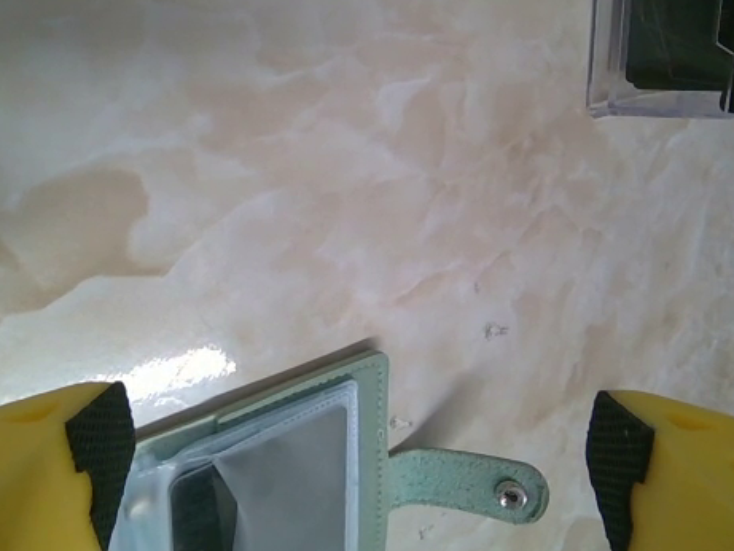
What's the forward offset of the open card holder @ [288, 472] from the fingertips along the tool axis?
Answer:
Approximately 5 cm.
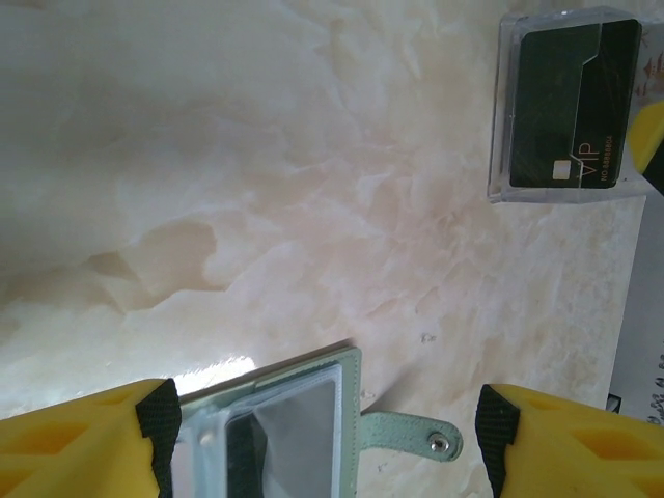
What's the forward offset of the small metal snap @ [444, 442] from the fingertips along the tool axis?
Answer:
Approximately 7 cm.
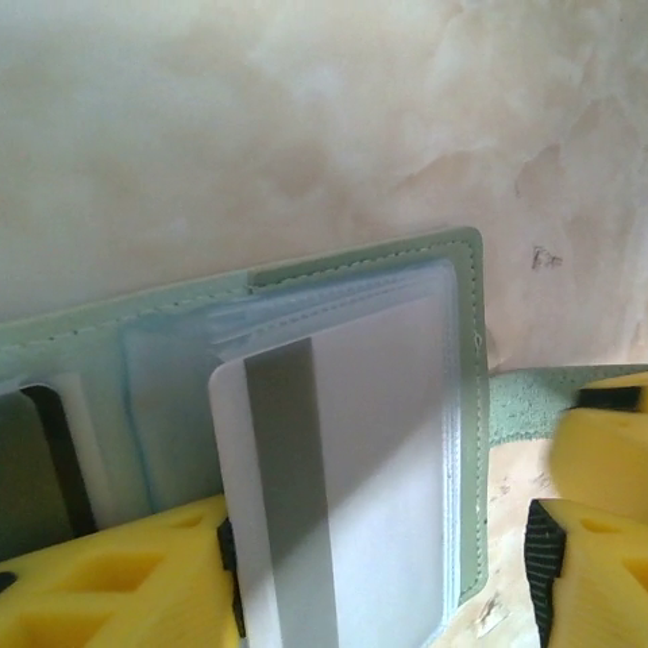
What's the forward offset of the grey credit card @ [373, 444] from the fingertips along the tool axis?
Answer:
Approximately 1 cm.
